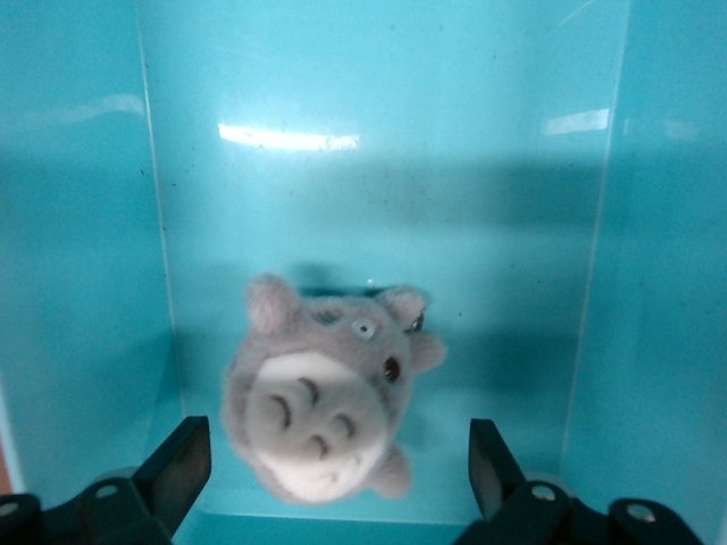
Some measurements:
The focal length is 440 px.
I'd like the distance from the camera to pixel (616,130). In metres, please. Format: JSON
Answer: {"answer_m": 0.202}
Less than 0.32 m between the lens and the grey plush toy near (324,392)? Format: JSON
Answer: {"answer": true}
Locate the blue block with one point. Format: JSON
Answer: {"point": null}
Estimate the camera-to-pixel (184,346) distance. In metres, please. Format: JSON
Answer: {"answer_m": 0.242}
